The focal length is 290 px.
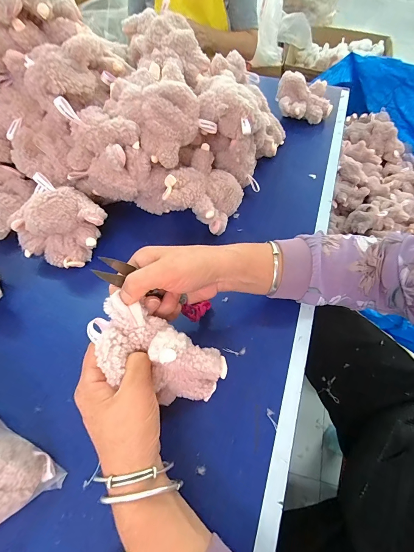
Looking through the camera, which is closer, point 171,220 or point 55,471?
point 55,471

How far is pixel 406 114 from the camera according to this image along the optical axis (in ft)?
3.427

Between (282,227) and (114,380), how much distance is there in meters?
0.335

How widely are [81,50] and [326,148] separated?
44.8 centimetres

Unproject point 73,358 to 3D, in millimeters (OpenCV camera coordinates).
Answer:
(-165, 103, 376)

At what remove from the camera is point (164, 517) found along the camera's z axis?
22.8cm

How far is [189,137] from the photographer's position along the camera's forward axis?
15.67 inches

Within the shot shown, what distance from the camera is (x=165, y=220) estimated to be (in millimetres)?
482

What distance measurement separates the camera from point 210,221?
1.382 feet

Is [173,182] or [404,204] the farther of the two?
[404,204]

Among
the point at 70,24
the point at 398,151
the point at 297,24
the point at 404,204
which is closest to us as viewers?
the point at 70,24

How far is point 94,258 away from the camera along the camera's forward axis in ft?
1.443

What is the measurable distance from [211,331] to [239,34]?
37.84 inches

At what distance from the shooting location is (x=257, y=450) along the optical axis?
0.977 ft

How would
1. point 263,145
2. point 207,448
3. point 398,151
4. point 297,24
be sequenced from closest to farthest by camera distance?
1. point 207,448
2. point 263,145
3. point 398,151
4. point 297,24

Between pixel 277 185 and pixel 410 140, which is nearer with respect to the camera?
pixel 277 185

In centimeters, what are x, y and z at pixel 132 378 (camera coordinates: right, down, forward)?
(-6.3, 8.9, 25.4)

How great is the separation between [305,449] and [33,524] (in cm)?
66.5

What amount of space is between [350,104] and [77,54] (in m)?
1.215

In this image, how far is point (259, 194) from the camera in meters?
0.487

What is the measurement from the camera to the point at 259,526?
26.3 centimetres

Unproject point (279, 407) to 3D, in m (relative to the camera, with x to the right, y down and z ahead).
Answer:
(0.082, 0.147, 0.314)

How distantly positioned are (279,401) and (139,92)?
415mm
